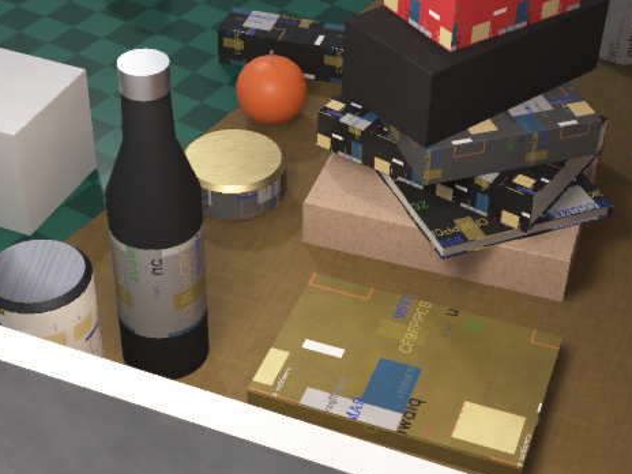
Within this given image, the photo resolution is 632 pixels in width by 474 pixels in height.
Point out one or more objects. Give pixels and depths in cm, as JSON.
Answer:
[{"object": "bottle", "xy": [155, 228], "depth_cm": 74.8}, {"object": "book", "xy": [410, 376], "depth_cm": 81.9}]

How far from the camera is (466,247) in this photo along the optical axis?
880mm

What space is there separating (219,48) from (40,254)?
17.54 inches

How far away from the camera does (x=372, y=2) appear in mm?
1250

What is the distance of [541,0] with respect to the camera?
858mm

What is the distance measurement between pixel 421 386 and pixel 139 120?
25.8 cm

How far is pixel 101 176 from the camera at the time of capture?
39.71 inches

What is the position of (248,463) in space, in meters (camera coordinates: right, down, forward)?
(-0.031, 0.105, 0.566)

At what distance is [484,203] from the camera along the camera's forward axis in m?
0.891

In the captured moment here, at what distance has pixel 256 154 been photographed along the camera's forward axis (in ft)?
3.209

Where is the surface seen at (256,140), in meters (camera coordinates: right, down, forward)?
(-0.048, -0.078, 0.993)

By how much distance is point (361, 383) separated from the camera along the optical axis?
32.00 inches

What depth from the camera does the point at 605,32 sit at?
114.6 centimetres
